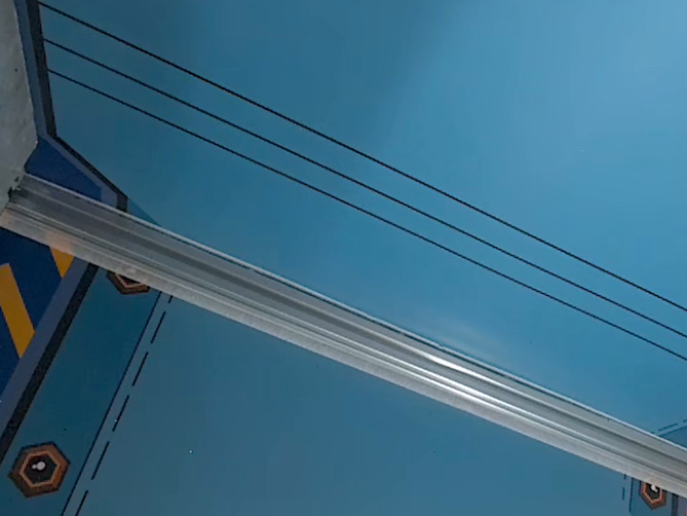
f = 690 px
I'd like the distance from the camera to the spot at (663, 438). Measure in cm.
81.7 centimetres.
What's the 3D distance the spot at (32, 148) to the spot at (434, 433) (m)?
0.483 metres.
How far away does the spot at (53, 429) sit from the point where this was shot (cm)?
69.2 centimetres.
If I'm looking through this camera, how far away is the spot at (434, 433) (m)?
0.784 metres.
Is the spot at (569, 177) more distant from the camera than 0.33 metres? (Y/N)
Y.
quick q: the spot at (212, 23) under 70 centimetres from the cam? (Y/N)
Y.
